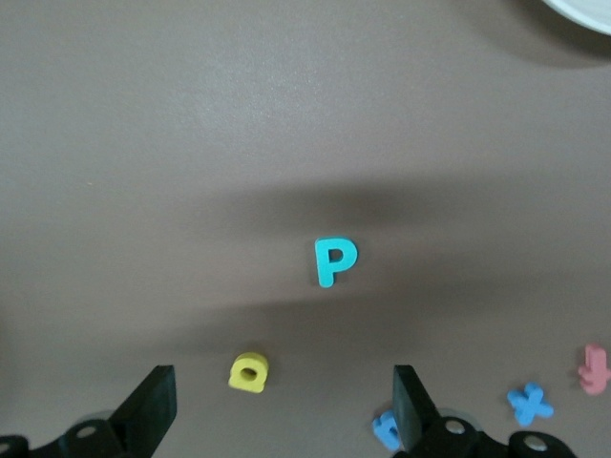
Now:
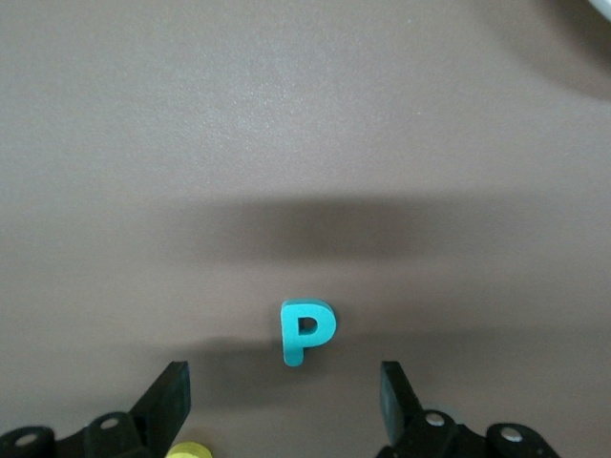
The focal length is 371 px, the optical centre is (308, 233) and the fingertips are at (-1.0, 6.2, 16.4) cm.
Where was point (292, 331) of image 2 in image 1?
[324, 260]
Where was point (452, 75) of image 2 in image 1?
[436, 56]
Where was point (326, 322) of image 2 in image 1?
[349, 252]
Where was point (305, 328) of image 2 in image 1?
[334, 258]
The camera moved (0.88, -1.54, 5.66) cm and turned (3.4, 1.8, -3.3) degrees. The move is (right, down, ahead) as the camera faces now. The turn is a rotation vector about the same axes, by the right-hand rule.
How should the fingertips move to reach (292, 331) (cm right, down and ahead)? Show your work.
Match in image 1: (324, 260)
Lens distortion: small
With the camera's turn undone = (324, 260) rotated by (-3.4, -1.8, 3.3) degrees = (310, 283)
Shift in y = 283 - 331 = -48 px
Pixels from centre = 283 - 233 = 50 px
Depth = (focal length * move down - pixels from centre * move ahead) / shift = (371 * (-1.54) - 50 * 5.66) / (-48) = (-571.34 - 283) / (-48) = -854.34 / (-48) = 17.8 cm
Right of the camera = (x - centre x) * depth / focal length = (292 - 308) * 17.8 / 371 = -0.8 cm
Down from the camera = (y - centre y) * depth / focal length = (331 - 233) * 17.8 / 371 = 4.7 cm
Offset = (right, down, depth) - fingertips = (-0.8, 4.7, 17.8) - (-1.0, 6.2, 16.4) = (0.2, -1.5, 1.4) cm
Between the fingers? no
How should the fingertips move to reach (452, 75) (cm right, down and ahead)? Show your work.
Match in image 1: (436, 56)
Lens distortion: small
With the camera's turn undone = (436, 56) rotated by (-3.4, -1.8, 3.3) degrees = (429, 91)
Shift in x = 429 - 452 = -23 px
Pixels from centre = 429 - 308 = 121 px
Depth = (focal length * move right - pixels from centre * move ahead) / shift = (371 * 0.88 - 121 * 5.66) / (-23) = (326.48 - 684.86) / (-23) = -358.38 / (-23) = 15.6 cm
Right of the camera = (x - centre x) * depth / focal length = (452 - 308) * 15.6 / 371 = 6.1 cm
Down from the camera = (y - centre y) * depth / focal length = (75 - 233) * 15.6 / 371 = -6.6 cm
Offset = (right, down, depth) - fingertips = (6.1, -6.6, 15.6) - (-1.0, 6.2, 16.4) = (7.1, -12.8, -0.8) cm
Between the fingers? no
